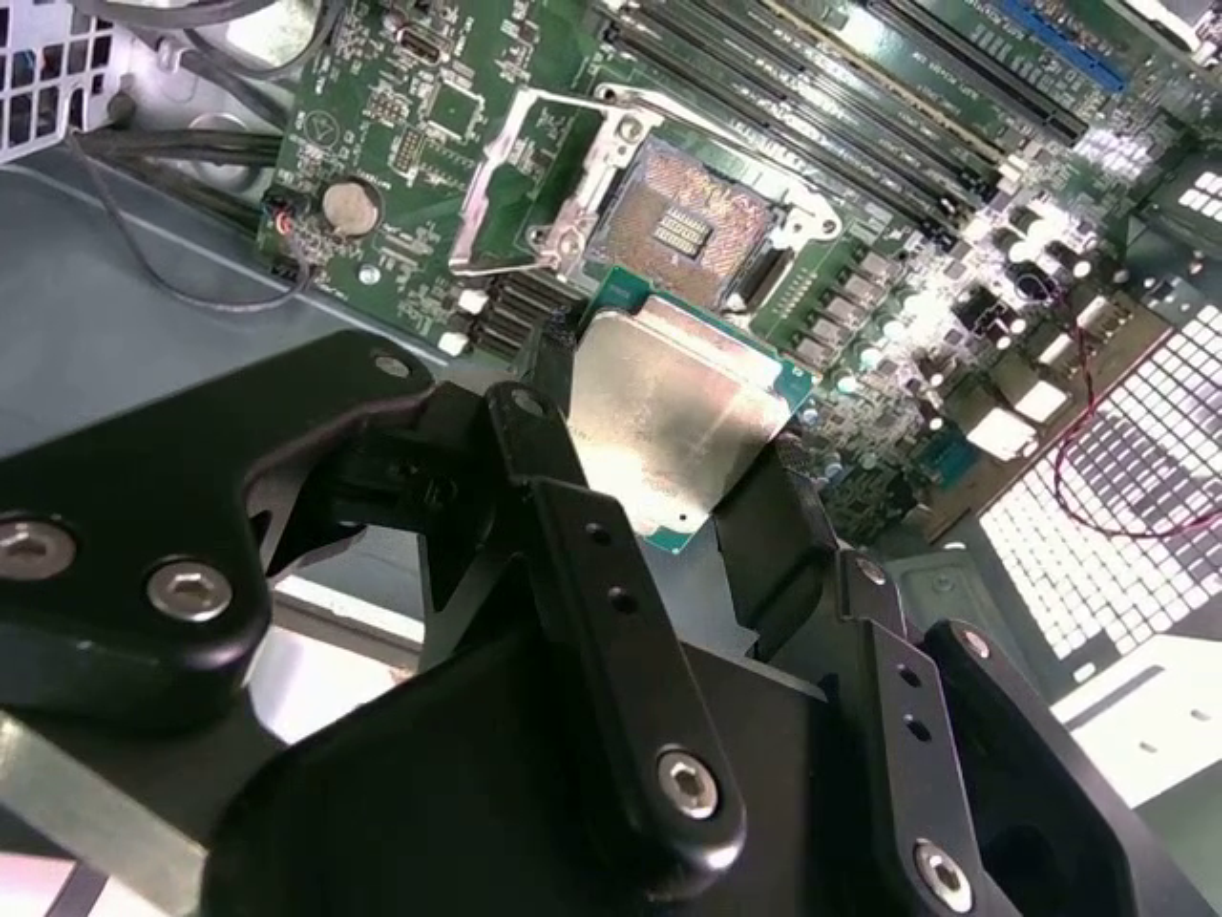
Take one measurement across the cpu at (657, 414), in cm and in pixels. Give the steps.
Real size ≈ 4.0 cm
Opposite edges: (573, 366), (746, 466)
Apparent size = √((746 - 573)² + (466 - 366)²) = 200 px
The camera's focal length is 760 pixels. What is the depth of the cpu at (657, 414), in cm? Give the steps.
Depth = focal length · real size / apparent size = 760 · 4.0 / 200 = 15.2 cm
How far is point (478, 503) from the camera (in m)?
0.106
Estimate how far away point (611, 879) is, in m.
0.061
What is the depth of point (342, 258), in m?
0.296
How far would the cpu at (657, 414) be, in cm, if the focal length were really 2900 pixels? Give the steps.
Depth = focal length · real size / apparent size = 2900 · 4.0 / 200 = 58.0 cm
